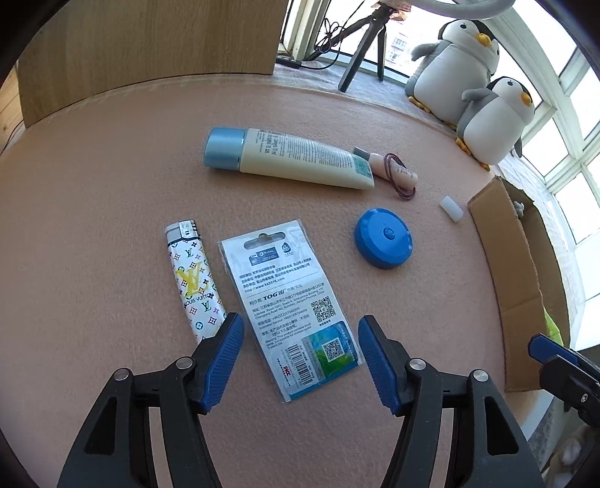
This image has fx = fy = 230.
Find a small white cap. Give the pixel, then the depth in millimetres.
(452, 208), 219 mm

Tell me how far into the scene the printed card sits, measured from the camera. (Unit: millimetres) Leave out the unit.
137

Please report the distance between the lens and pixel (322, 211). (Unit: millimetres) Leave out the unit.
181

Find a light blue cap and give the pixel.
(224, 149)

How far does pixel (430, 340) sit from the round blue disc seen at (384, 238) (millimetres)? Leave out the unit.
91

